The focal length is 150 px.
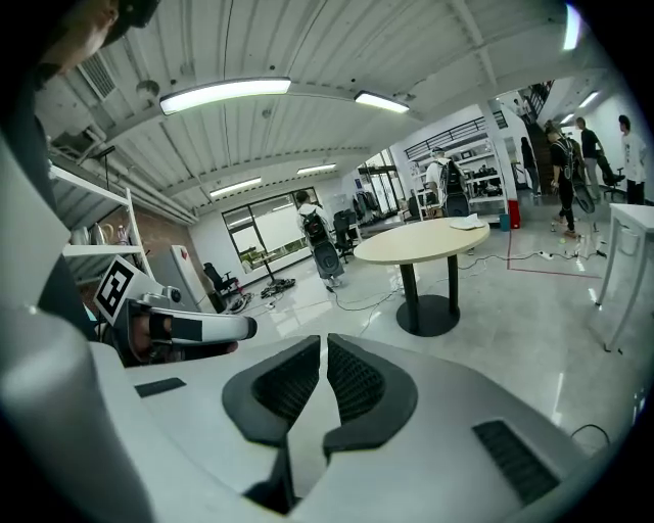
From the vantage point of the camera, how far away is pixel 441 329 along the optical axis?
98.4 cm

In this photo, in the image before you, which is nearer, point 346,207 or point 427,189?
point 427,189

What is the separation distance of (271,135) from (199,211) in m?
3.310

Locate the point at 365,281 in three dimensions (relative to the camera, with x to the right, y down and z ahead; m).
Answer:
(0.634, 0.373, 2.340)

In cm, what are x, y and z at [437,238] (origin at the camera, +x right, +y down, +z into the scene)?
(68.8, -11.5, 81.4)

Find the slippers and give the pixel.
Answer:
(469, 224)

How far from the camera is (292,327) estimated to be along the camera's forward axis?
5.876 ft

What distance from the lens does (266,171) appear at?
369.4 centimetres

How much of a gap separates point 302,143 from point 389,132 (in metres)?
2.460

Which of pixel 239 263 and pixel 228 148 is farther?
pixel 239 263

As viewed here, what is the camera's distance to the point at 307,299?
2417 mm

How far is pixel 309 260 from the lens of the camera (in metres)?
5.100

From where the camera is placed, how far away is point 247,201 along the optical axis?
471.0 centimetres

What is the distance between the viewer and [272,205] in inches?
202.34

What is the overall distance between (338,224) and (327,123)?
6.846ft

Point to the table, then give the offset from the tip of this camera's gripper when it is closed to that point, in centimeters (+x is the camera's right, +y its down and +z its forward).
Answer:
(418, 241), offset (60.2, -15.3, 78.3)

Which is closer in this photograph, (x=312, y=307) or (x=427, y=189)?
(x=312, y=307)

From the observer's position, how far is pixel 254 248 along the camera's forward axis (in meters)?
4.977

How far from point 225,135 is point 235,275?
3.916m
